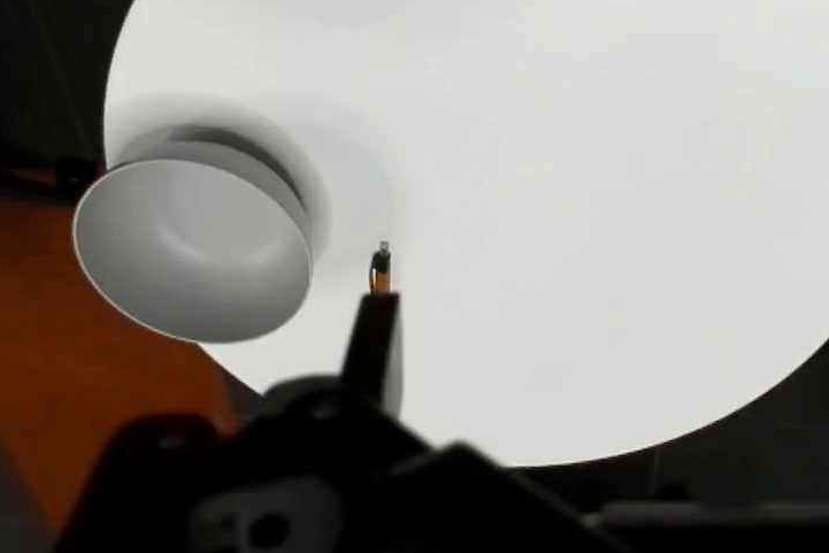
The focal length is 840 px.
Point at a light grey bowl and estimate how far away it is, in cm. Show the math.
Position in the image: (192, 219)
Endpoints: (74, 242), (308, 242)
Size in pixels = 308 − 74 = 234 px
Actual size ≈ 16.6 cm
Distance = focal length × actual size / size in pixels = 840 × 16.6 / 234 = 59.6 cm
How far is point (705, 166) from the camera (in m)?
0.625
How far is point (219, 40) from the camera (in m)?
0.572
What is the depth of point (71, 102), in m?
1.454
